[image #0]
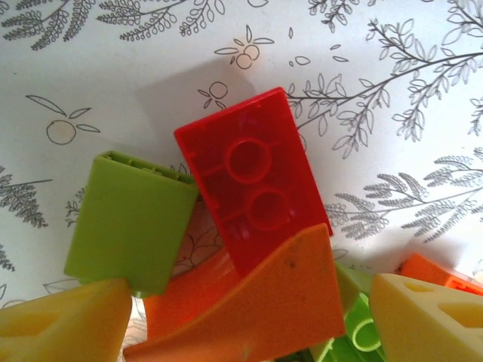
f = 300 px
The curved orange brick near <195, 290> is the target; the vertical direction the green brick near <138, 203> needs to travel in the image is down.
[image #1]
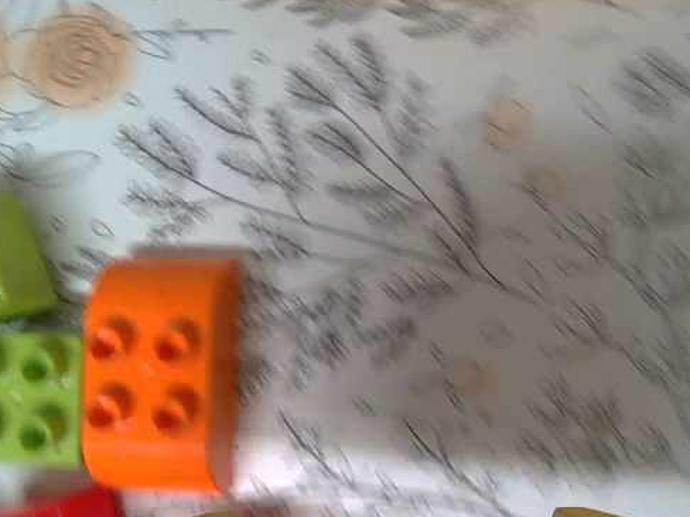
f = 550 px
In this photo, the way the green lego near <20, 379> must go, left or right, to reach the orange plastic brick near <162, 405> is right.
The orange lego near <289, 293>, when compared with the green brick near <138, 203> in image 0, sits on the right.
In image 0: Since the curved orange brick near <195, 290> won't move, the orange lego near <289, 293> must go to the left in the image to meet it.
